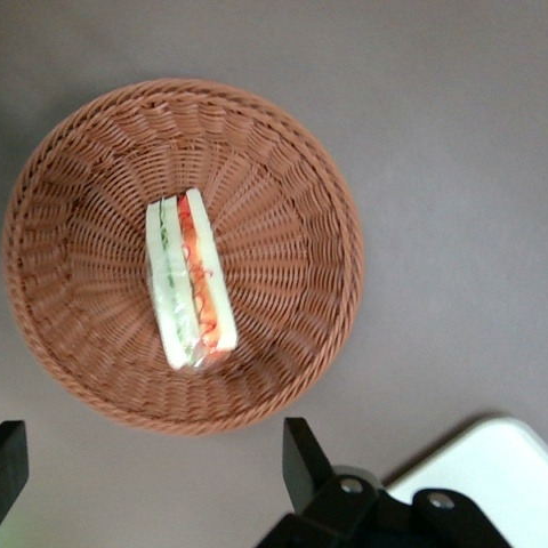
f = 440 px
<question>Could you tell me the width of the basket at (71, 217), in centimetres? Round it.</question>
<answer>29</answer>
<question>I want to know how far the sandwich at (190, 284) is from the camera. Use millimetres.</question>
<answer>317</answer>
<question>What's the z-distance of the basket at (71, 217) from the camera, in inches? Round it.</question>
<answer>16</answer>
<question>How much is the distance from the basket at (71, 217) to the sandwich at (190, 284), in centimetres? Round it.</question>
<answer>15</answer>
